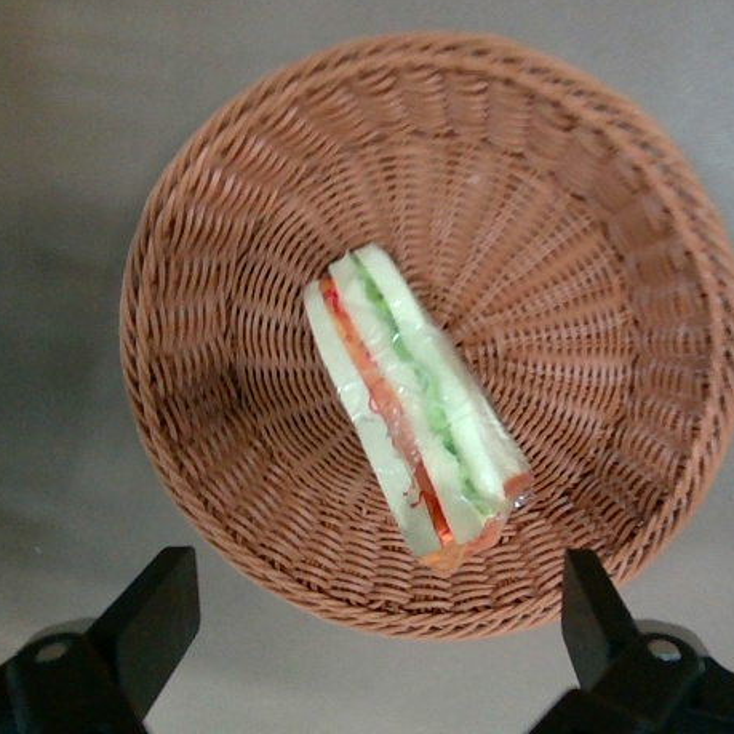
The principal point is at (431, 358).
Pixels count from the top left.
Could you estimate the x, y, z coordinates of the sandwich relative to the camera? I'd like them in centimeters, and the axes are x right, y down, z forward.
(0.7, 4.3, 24.0)
